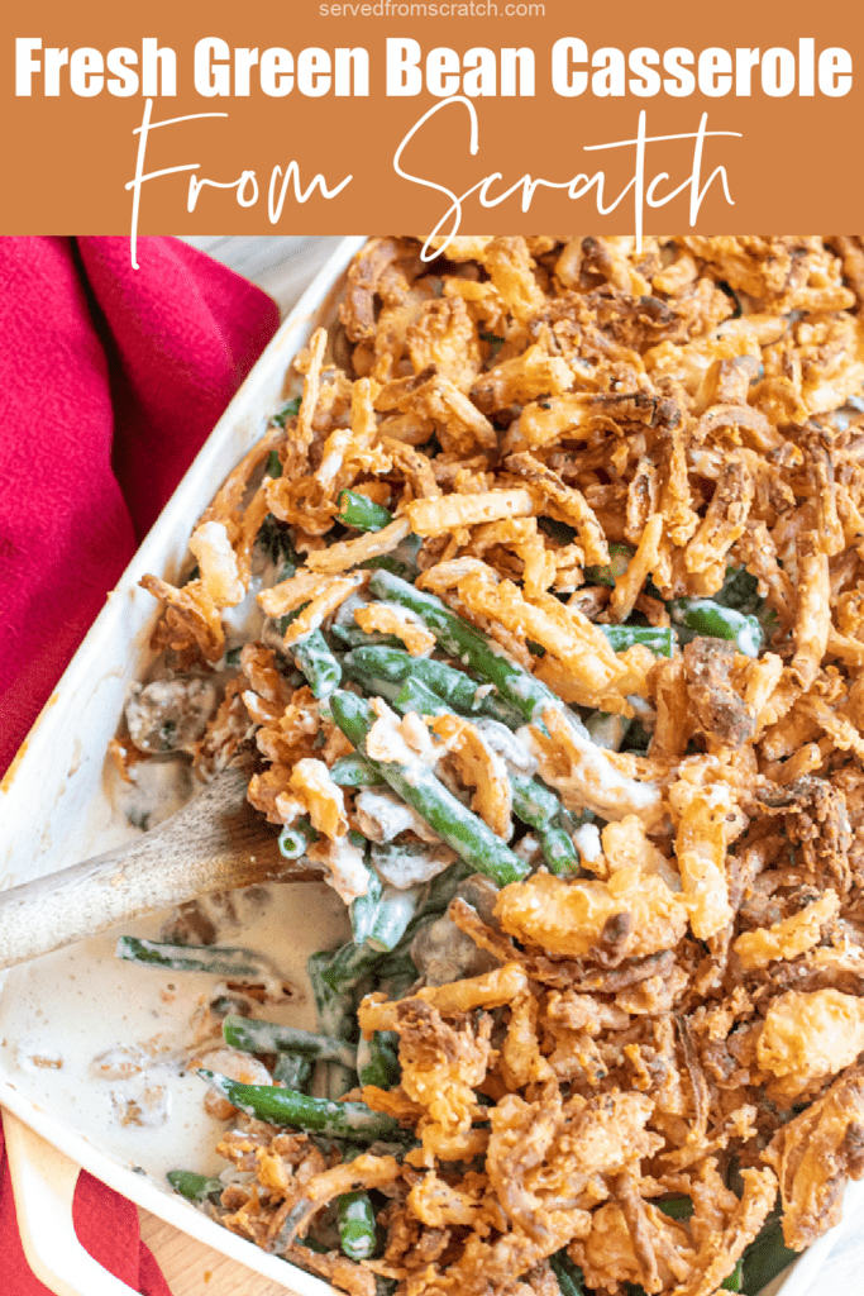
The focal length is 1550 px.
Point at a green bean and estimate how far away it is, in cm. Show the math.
Pixel: (306, 1110)
Endpoints: (197, 1073), (399, 1133)
Size in the image = √((399 - 197)² + (1133 - 1073)²) = 211 px
True size ≈ 5.5 cm
Distance = focal length × true size / size in the image = 1550 × 5.5 / 211 = 40.4 cm
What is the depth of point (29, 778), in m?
0.42
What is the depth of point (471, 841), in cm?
39.7
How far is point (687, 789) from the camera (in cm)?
39.0
